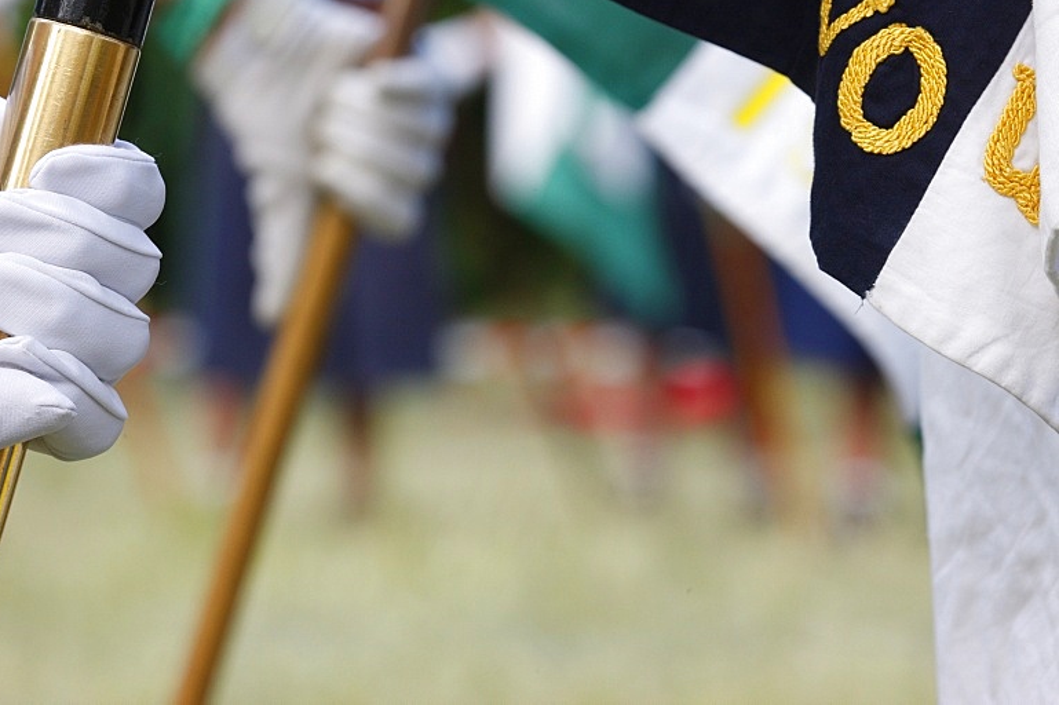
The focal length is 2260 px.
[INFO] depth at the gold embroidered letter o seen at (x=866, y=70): 69.3 centimeters.
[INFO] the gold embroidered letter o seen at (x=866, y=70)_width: 4.0 centimeters.
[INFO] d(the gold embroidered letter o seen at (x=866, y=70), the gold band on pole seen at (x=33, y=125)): 25.7 centimeters.
